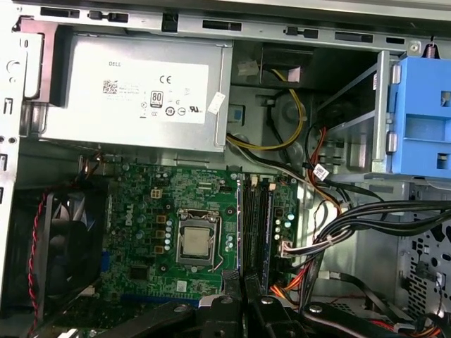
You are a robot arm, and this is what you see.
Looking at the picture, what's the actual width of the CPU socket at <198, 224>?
4.3 cm

